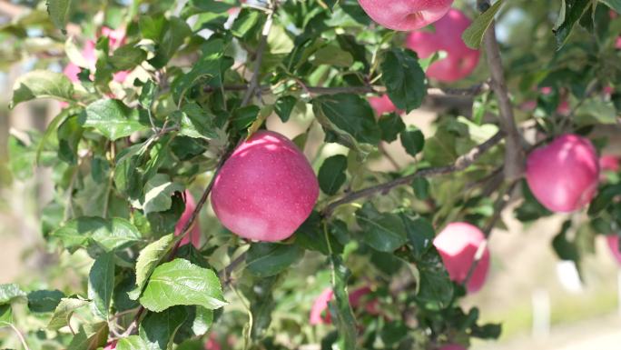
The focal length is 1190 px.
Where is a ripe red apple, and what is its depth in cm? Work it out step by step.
Pixel: (265, 188)
Edge pixels: (241, 236), (289, 139)
Apparent size = √((289 - 241)² + (236 - 139)²) = 108 px
Physical size ≈ 8.0 cm
Depth = focal length · physical size / apparent size = 1190 · 8.0 / 108 = 88.1 cm
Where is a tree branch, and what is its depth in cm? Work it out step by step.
Pixel: (418, 174)
Edge pixels: (321, 212), (503, 137)
Apparent size = √((503 - 321)² + (212 - 137)²) = 197 px
Physical size ≈ 16.7 cm
Depth = focal length · physical size / apparent size = 1190 · 16.7 / 197 = 100.9 cm
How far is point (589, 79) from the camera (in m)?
1.173
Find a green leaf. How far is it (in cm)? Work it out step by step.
Pixel: (97, 233)
Edge pixels: (50, 234), (139, 233)
Apparent size = √((139 - 50)² + (234 - 233)²) = 89 px
Physical size ≈ 6.6 cm
Depth = focal length · physical size / apparent size = 1190 · 6.6 / 89 = 88.2 cm
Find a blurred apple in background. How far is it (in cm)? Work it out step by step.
Pixel: (448, 45)
Edge pixels: (435, 23), (460, 78)
Apparent size = √((460 - 435)² + (78 - 23)²) = 60 px
Physical size ≈ 6.9 cm
Depth = focal length · physical size / apparent size = 1190 · 6.9 / 60 = 136.8 cm
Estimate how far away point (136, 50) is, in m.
0.927
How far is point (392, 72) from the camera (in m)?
0.913
